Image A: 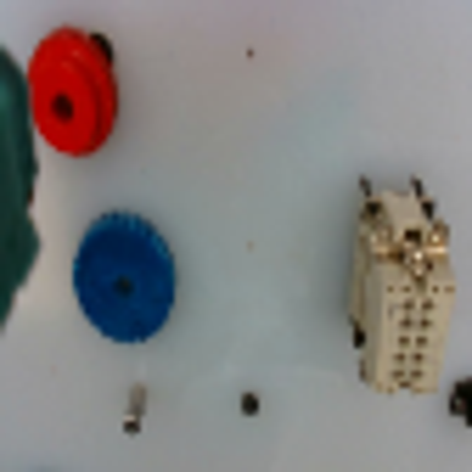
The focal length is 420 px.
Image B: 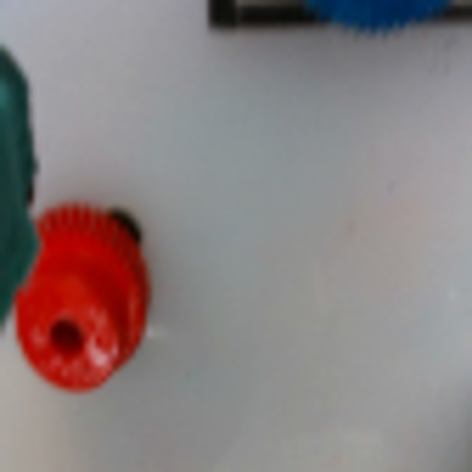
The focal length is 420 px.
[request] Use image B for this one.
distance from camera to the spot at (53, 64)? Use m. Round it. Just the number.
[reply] 0.32
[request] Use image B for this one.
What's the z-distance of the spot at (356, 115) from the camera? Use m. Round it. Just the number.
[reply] 0.31
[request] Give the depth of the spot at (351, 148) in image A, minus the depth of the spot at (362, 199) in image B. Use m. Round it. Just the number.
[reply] -0.06
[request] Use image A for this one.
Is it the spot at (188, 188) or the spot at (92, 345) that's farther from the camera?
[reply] spot at (92, 345)
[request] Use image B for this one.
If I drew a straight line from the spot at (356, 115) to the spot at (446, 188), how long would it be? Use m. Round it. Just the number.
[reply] 0.10
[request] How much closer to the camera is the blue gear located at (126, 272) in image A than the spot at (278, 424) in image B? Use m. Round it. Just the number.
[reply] 0.08
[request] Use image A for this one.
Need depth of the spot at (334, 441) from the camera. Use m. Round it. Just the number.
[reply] 0.34
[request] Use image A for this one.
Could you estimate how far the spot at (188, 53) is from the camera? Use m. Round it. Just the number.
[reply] 0.27
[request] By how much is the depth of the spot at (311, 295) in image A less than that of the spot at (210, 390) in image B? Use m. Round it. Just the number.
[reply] 0.08
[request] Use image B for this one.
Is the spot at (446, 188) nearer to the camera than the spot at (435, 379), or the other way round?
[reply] spot at (446, 188)
